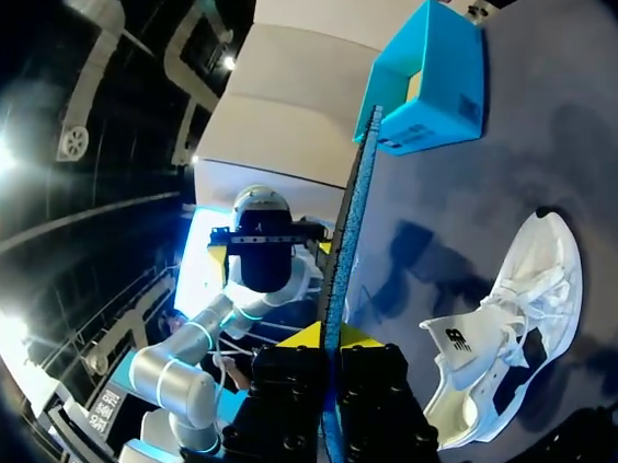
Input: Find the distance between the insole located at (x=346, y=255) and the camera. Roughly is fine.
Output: around 0.10 m
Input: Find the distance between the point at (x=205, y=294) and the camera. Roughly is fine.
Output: around 1.69 m
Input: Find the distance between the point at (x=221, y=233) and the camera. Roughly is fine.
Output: around 0.25 m
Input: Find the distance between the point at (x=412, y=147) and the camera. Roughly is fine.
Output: around 0.50 m
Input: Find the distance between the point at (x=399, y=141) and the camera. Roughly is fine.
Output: around 0.49 m
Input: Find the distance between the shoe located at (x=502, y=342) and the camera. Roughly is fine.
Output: around 0.12 m
